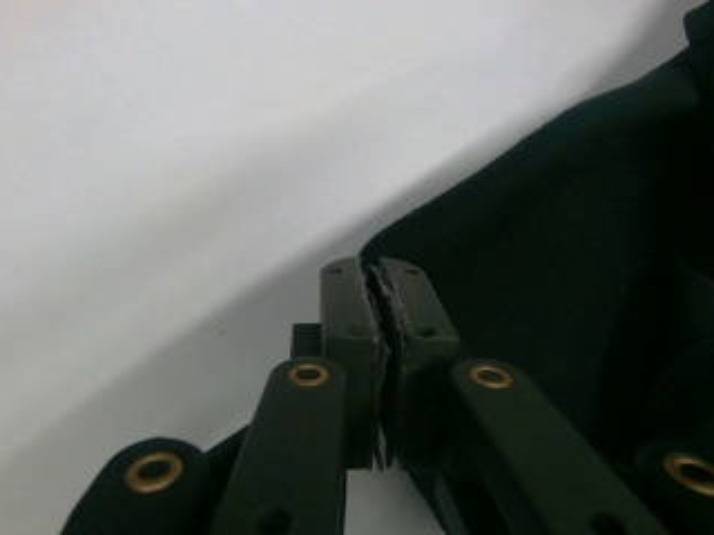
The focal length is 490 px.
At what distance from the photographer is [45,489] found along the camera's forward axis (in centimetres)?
13.6

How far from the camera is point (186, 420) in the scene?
15.1 centimetres

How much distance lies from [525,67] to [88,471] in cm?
24.7

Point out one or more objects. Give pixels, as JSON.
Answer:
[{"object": "black garment", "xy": [614, 277]}]

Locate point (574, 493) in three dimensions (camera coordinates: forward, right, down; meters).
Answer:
(0.053, 0.023, 0.024)

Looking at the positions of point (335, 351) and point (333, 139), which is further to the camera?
point (333, 139)

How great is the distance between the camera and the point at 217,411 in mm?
154

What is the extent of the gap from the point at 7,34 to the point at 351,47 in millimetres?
149

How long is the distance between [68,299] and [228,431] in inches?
2.80

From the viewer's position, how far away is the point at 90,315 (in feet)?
0.517

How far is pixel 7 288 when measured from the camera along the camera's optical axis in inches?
6.14

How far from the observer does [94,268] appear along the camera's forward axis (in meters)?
0.164

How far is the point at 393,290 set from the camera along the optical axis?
9.7 cm

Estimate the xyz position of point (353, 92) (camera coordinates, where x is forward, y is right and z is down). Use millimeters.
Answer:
(216, -2, -78)

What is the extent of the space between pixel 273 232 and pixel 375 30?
0.396 ft

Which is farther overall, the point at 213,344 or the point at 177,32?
the point at 177,32

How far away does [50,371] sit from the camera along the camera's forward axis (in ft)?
0.488
